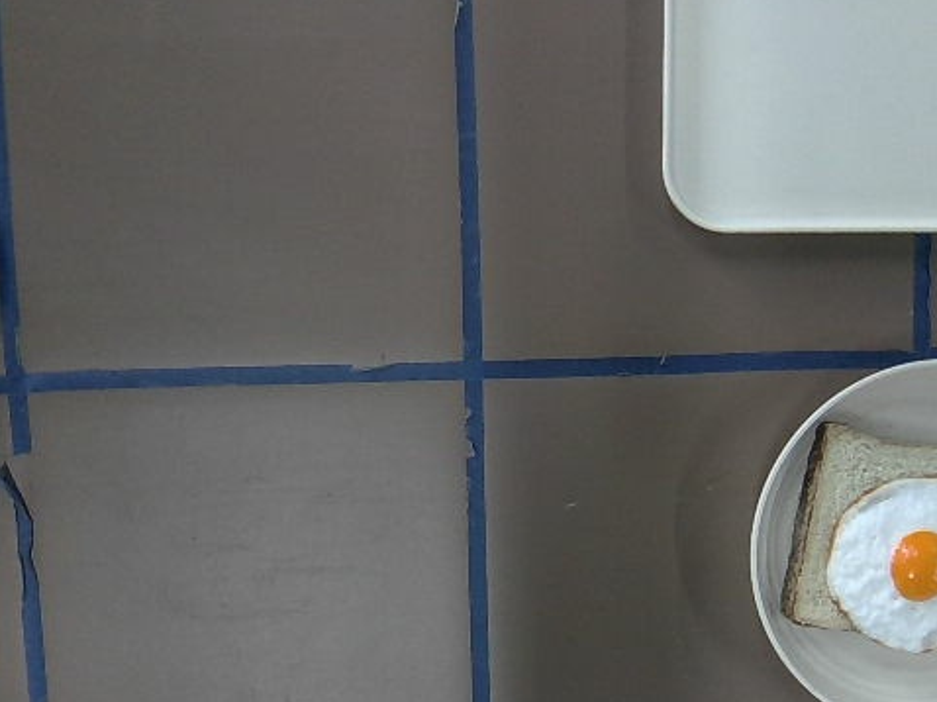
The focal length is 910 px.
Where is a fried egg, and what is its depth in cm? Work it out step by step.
Location: (916, 546)
Edges: (915, 479), (915, 651)
Span in the image = 651 - 479 = 172 px
Real span: about 9.0 cm
Distance = focal length * real span / span in the image = 910 * 9.0 / 172 = 47.6 cm
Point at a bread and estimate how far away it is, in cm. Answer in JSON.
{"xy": [849, 463], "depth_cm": 47.0}
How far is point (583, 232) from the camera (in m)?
0.477
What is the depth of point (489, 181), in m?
0.473
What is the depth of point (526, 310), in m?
0.480
